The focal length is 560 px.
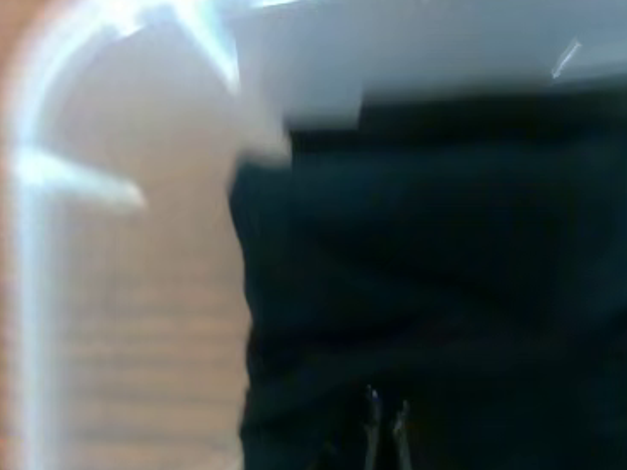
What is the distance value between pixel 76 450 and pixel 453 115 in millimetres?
192

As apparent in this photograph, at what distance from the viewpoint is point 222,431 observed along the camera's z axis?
0.713ft

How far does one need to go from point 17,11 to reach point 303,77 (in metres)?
0.140

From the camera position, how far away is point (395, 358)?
18.1 centimetres

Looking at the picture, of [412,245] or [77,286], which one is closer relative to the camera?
[412,245]

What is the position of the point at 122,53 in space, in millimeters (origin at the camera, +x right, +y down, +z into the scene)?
(-83, -80, 251)

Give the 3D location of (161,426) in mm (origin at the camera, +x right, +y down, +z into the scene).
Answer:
(-57, 74, 223)

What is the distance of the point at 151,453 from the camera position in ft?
0.730

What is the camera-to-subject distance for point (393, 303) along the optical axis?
18.3cm

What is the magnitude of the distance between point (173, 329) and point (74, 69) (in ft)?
0.408

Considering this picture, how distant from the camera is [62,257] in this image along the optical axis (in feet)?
0.796

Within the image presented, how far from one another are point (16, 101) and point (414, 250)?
192mm

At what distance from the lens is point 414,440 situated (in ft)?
0.245

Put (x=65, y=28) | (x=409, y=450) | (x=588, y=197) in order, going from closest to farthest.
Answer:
(x=409, y=450), (x=588, y=197), (x=65, y=28)

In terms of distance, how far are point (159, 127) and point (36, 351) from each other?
4.08 inches

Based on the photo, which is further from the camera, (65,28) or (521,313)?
(65,28)

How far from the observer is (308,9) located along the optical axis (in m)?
0.235

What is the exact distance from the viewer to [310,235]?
0.189 metres

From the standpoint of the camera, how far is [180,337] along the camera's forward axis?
227mm

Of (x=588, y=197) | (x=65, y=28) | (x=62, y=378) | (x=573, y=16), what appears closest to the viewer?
(x=588, y=197)

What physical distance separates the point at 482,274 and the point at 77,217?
16.8 centimetres

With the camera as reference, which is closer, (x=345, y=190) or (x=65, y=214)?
(x=345, y=190)

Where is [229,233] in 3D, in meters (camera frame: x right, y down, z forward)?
(-0.033, -0.001, 0.229)
